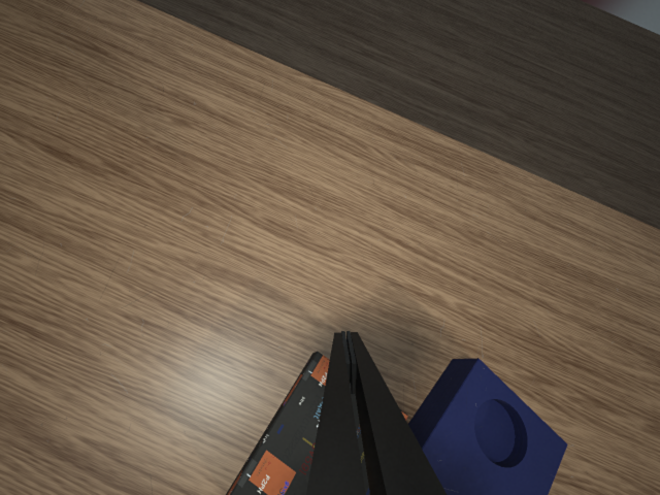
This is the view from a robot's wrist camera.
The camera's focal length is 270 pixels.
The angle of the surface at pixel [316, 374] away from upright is 90°.
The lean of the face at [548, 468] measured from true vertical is 90°.
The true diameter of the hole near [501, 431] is 1.4 in.
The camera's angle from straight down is 25°.
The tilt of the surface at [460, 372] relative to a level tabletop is 90°.
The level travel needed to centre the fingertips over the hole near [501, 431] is 4.5 in.
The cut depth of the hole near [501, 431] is 0.4 in.
